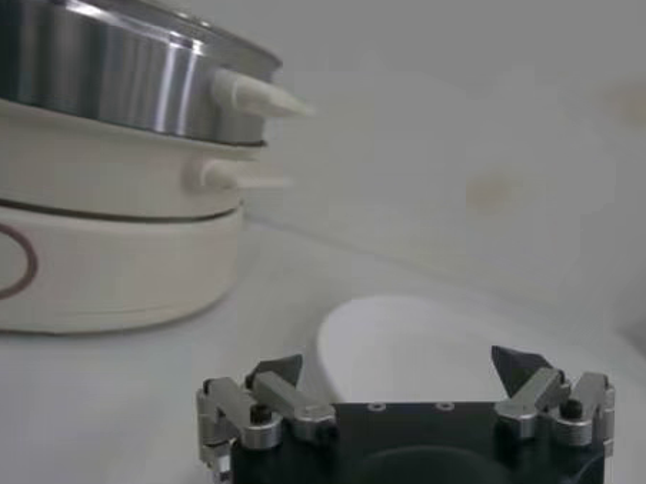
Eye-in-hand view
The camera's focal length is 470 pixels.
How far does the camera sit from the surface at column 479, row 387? Roughly 0.393 m.
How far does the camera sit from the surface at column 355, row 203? Roughly 0.722 m.
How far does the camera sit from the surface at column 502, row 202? Roughly 0.676 m.
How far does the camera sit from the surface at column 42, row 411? Roughly 0.273 m.
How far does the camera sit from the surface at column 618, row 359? Roughly 0.554 m.
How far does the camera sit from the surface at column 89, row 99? Roughly 0.294 m.
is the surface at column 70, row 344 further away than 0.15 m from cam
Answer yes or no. yes
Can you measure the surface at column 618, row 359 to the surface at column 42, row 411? That's roughly 0.600 m.
